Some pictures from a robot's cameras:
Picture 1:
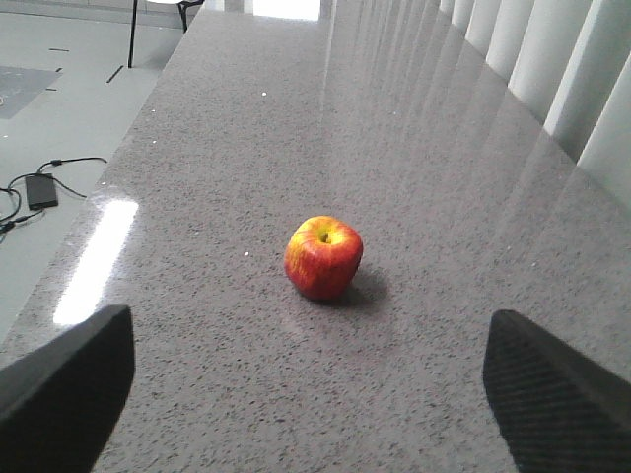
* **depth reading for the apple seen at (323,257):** 418 mm
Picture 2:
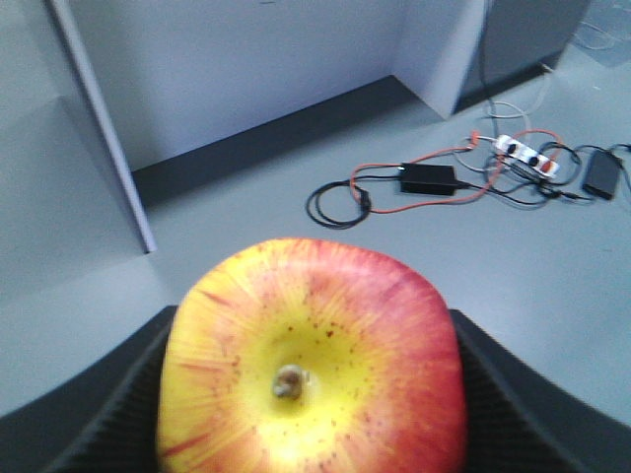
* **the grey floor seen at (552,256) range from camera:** 1454 mm
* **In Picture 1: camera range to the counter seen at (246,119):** 752 mm
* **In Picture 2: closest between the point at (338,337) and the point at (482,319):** the point at (338,337)
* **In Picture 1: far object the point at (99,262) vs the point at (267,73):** the point at (267,73)
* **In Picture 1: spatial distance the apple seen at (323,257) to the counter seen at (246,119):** 400 mm
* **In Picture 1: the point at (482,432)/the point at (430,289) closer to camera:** the point at (482,432)
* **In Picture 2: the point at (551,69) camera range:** 2041 mm
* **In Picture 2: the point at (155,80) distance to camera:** 1339 mm
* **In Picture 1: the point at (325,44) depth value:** 1098 mm
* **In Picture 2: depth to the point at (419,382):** 89 mm
